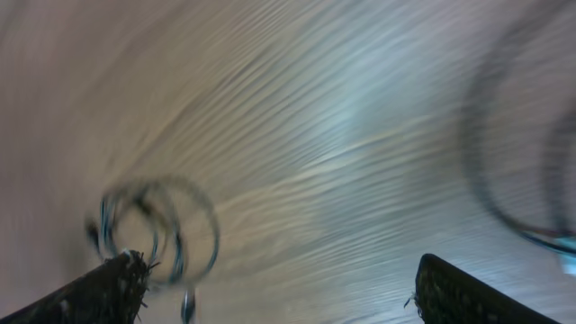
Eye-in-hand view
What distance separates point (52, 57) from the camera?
0.401 m.

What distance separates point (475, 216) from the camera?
0.239 m.

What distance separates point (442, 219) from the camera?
0.250 m.

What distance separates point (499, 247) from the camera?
0.237 m.

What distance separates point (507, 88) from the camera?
0.214 m.

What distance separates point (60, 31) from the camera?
0.385 m.

